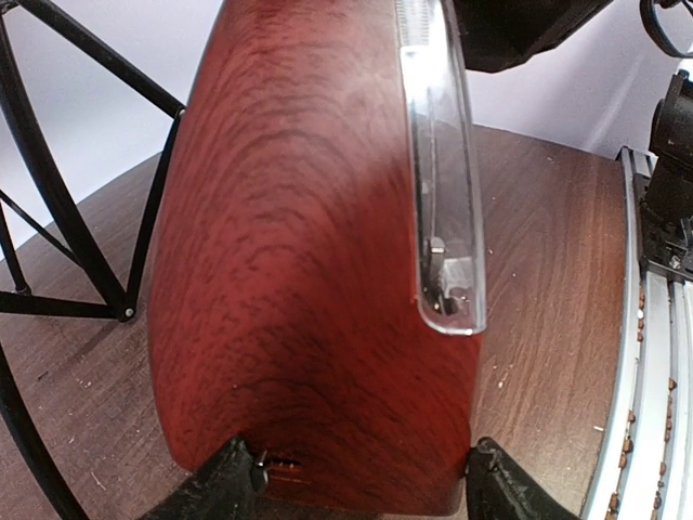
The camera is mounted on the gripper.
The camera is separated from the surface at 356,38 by 6.9 cm.
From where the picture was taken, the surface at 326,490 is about 9.3 cm away.
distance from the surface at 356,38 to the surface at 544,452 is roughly 20.6 cm
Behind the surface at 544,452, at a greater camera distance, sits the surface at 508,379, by 3.8 cm.
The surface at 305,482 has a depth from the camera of 9.3 cm.
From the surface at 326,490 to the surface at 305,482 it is 0.6 cm.
